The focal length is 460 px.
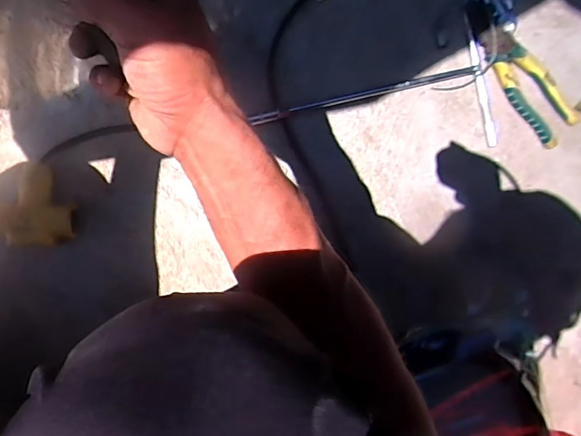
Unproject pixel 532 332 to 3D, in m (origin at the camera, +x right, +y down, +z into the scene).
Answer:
(0.298, 0.141, 0.590)

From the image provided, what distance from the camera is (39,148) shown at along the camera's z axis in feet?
1.614

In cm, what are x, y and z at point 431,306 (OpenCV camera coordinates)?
(17.2, 10.9, 57.9)

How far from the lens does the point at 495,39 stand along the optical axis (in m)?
0.546

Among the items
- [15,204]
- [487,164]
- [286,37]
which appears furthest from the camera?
[487,164]

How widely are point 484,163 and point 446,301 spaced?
17.8 cm

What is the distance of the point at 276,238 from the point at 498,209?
398mm

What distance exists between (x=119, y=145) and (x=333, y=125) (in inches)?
9.81

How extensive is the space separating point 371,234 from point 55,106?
15.43 inches

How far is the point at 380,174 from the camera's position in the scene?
0.560 metres

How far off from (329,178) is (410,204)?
0.341 ft

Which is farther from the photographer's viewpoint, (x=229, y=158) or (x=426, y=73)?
(x=426, y=73)

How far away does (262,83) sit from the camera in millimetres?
516

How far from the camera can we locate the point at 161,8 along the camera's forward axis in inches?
19.86

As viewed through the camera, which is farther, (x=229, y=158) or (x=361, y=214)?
(x=361, y=214)

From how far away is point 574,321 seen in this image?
2.052ft

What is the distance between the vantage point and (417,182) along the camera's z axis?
0.568 metres

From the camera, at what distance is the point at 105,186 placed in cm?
50.4

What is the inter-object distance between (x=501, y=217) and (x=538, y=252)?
58 millimetres

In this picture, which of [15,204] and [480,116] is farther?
[480,116]

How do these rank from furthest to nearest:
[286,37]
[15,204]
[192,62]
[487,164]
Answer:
[487,164], [286,37], [15,204], [192,62]

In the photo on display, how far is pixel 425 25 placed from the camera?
1.840 feet

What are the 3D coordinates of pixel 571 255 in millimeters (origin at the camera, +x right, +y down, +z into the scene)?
(346, 46, 594)
